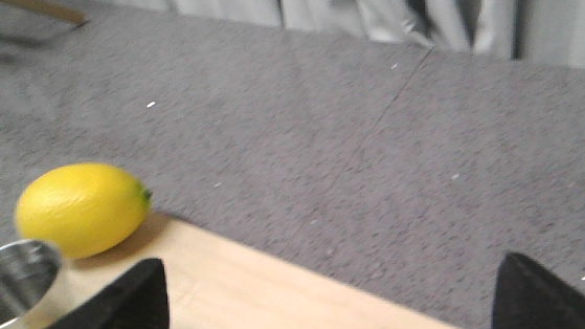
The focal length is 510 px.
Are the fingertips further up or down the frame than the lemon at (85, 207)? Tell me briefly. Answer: In the frame, the fingertips appear further down.
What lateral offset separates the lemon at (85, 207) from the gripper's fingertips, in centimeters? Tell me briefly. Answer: Around 16.2cm to the left.
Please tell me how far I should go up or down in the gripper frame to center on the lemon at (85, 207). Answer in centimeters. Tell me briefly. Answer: Move 8.0cm down.
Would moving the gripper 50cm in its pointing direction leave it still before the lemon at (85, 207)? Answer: Nope.
